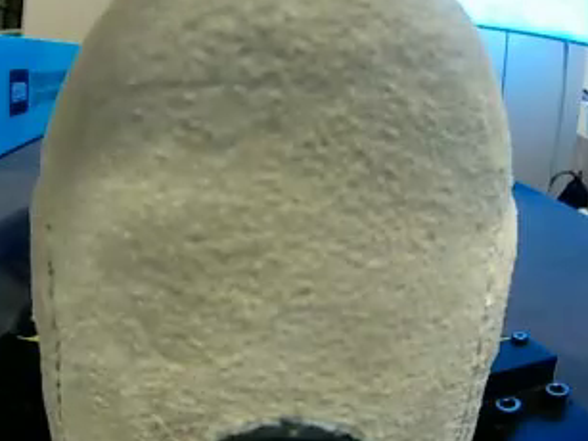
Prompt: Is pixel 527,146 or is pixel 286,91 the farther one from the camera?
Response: pixel 527,146

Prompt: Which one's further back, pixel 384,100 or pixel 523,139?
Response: pixel 523,139

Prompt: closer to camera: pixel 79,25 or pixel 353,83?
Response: pixel 353,83

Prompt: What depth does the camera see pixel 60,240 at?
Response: ~1.8in

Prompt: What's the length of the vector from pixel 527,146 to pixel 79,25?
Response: ~116.4in

